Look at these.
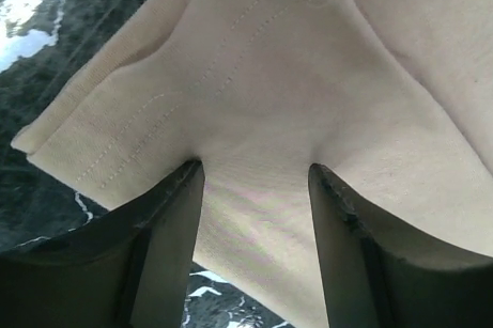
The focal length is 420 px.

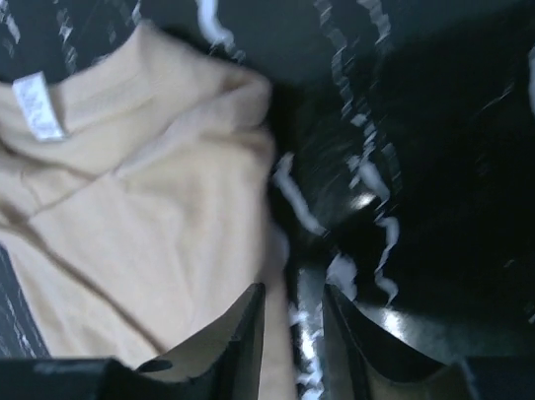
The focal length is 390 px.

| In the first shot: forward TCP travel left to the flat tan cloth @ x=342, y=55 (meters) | 0.020 |
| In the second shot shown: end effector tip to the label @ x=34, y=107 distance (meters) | 0.166 |
